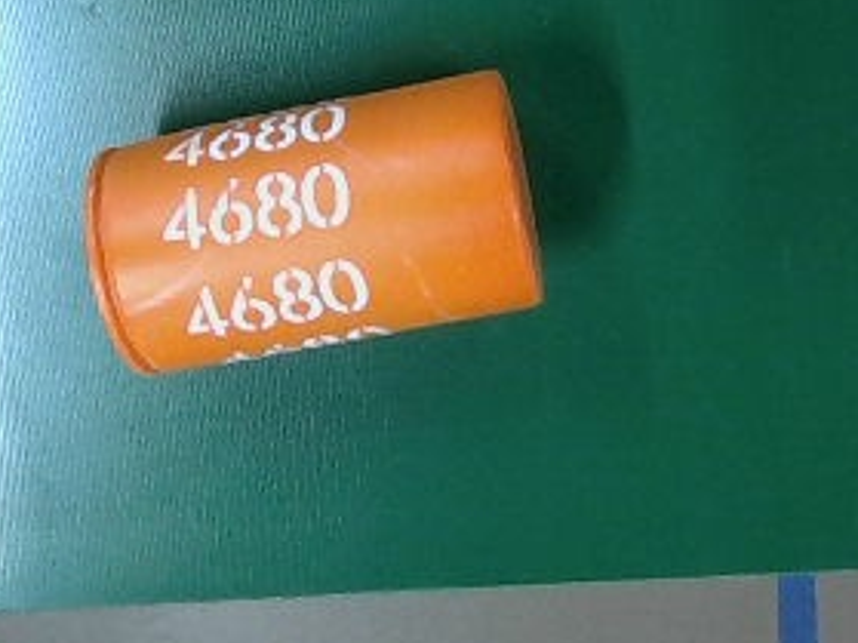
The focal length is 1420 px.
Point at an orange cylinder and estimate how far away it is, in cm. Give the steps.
Pixel: (349, 219)
Endpoints: (90, 269), (528, 185)
Span in pixels = sqrt((528 - 90)^2 + (269 - 185)^2) = 446 px
Real span: about 8.3 cm
Depth = focal length * real span / span in pixels = 1420 * 8.3 / 446 = 26.4 cm
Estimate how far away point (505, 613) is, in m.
0.39
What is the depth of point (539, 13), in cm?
28.5
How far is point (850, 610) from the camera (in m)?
0.38
